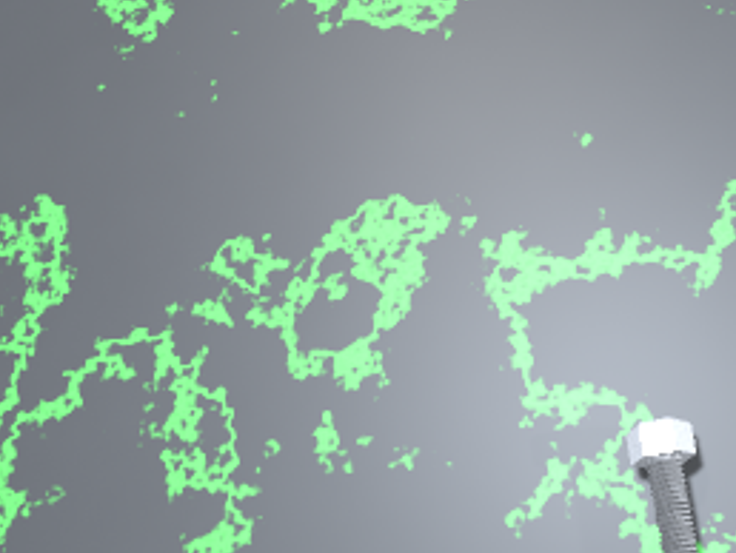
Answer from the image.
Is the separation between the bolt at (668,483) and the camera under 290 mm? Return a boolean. True
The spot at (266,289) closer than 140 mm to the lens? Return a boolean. False
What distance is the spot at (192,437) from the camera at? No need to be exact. 271 mm
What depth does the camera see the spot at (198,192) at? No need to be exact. 299 mm
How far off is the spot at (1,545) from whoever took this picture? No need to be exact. 279 mm
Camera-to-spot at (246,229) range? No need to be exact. 289 mm
